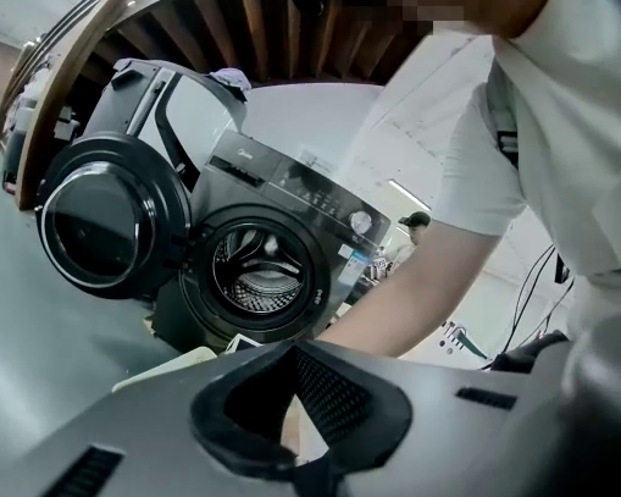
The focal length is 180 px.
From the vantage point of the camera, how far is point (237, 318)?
0.590m

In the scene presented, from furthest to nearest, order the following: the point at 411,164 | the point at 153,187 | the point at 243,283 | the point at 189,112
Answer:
1. the point at 411,164
2. the point at 243,283
3. the point at 189,112
4. the point at 153,187

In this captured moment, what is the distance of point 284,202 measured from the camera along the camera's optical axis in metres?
0.505

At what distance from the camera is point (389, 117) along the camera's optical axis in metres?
2.253

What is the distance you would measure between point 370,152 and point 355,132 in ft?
5.445

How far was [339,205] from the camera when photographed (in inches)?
20.54

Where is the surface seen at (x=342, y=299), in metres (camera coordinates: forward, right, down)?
(0.591, 0.105, 0.167)

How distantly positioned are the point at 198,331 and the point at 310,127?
203.7cm

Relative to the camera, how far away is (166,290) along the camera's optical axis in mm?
540

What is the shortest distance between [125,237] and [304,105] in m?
2.082

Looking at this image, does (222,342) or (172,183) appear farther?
(222,342)

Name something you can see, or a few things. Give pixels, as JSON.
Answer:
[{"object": "forearm", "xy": [422, 280]}]

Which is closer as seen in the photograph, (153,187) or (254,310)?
(153,187)

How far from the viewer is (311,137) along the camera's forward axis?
5.857 ft

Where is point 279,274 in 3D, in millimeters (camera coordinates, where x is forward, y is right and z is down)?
(1035, -173, 148)

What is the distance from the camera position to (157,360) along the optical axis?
49.5 cm

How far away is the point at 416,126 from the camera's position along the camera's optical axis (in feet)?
6.877

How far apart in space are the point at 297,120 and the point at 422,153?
6.750 feet
